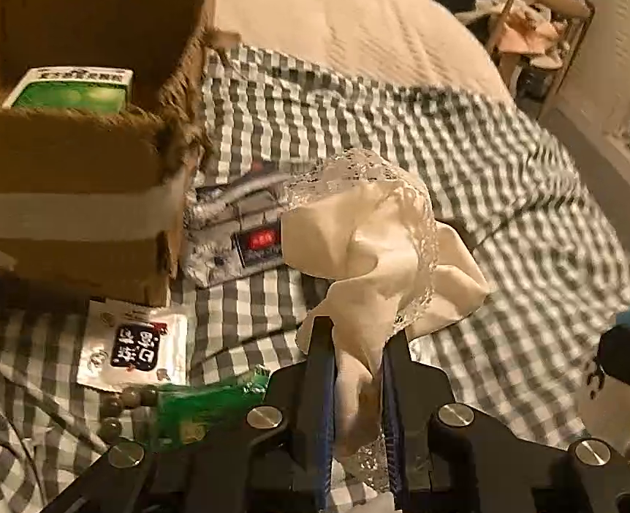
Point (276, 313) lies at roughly 11.3 inches from the camera.
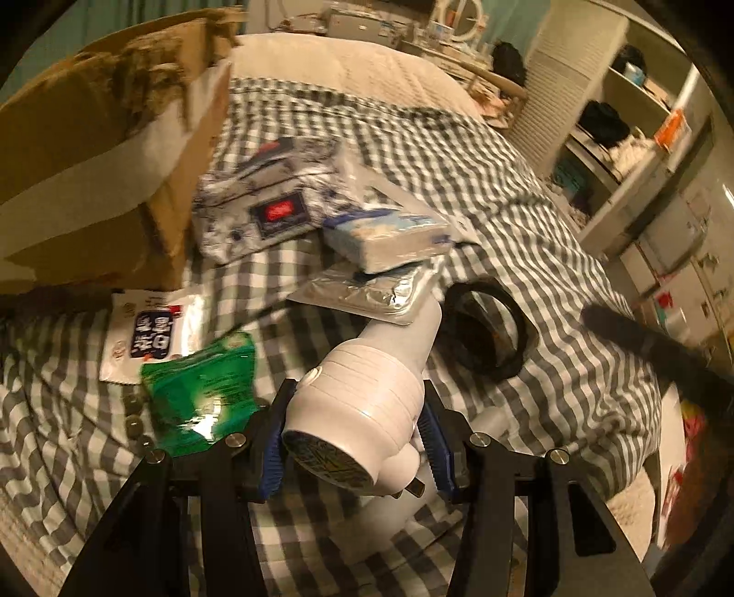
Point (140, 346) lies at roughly 4.8 inches from the camera.
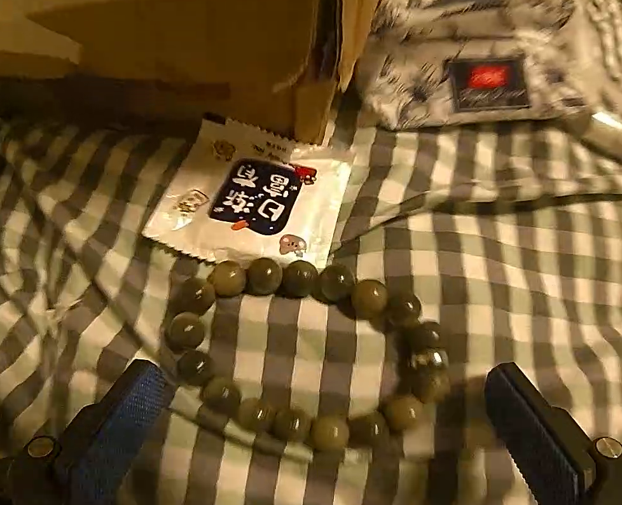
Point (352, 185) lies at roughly 5.7 inches from the camera.
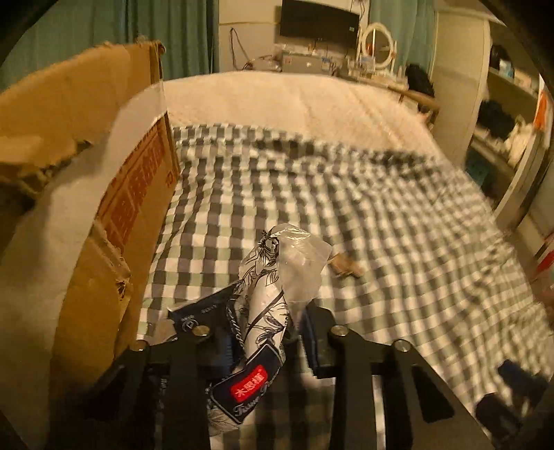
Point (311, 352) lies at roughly 2.9 inches from the camera.
